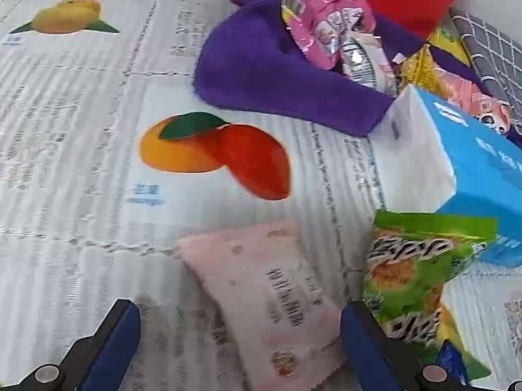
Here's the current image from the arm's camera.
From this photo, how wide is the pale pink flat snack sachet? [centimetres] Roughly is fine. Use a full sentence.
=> The pale pink flat snack sachet is approximately 4 cm in width.
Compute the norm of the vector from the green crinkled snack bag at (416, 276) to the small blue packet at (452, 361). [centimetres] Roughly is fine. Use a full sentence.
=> As the crow flies, the green crinkled snack bag to the small blue packet is 5 cm.
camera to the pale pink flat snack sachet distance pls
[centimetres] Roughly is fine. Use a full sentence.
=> The z-distance from the camera to the pale pink flat snack sachet is 12 cm.
